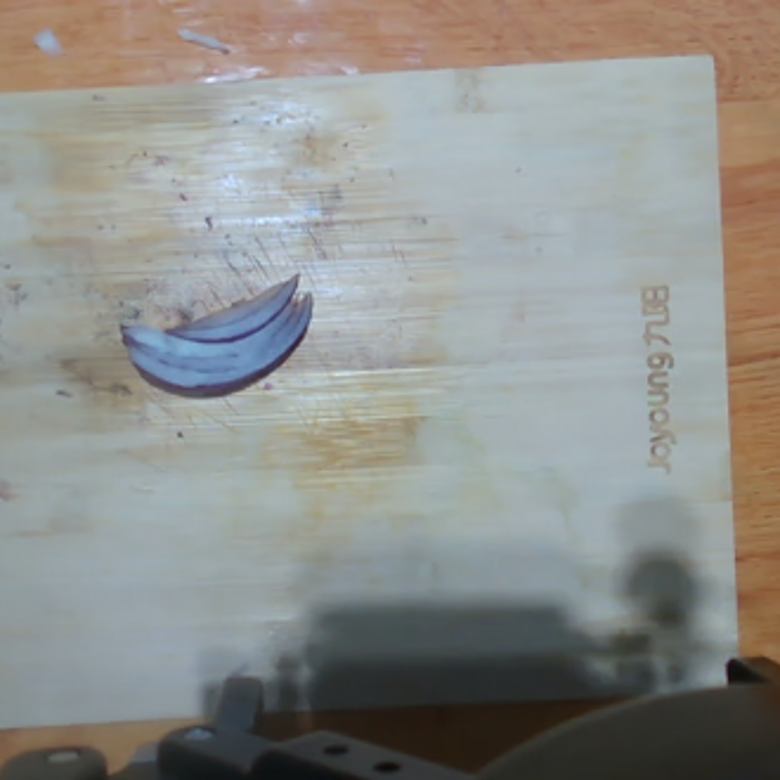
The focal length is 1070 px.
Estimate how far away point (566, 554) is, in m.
0.410
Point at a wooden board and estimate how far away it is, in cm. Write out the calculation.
Position in the image: (395, 530)
Endpoints: (276, 82), (310, 702)
Span in the image = sqrt((310 - 276)^2 + (702 - 82)^2) = 621 px
True span: about 23.8 cm
Depth = focal length * true span / span in the image = 1070 * 23.8 / 621 = 41.0 cm
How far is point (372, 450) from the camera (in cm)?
40.7
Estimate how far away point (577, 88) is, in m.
0.404
